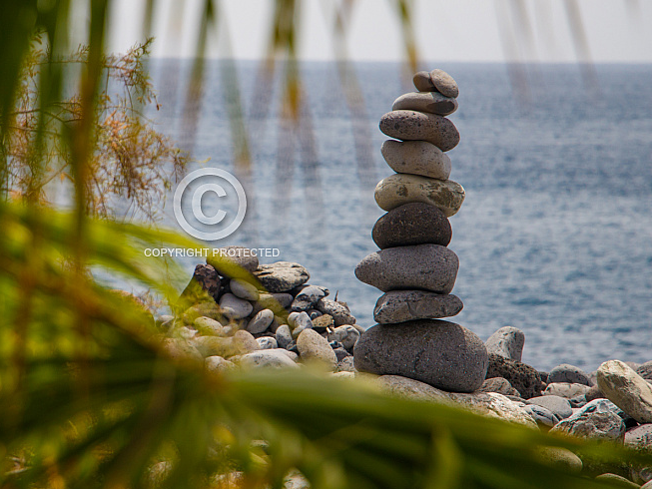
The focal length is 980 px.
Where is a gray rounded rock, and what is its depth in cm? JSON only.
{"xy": [424, 353], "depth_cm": 227.1}
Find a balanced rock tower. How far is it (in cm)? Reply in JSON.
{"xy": [419, 248], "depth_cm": 230.0}
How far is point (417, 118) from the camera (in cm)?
228.7
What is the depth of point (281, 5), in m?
0.811
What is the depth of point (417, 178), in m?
2.314
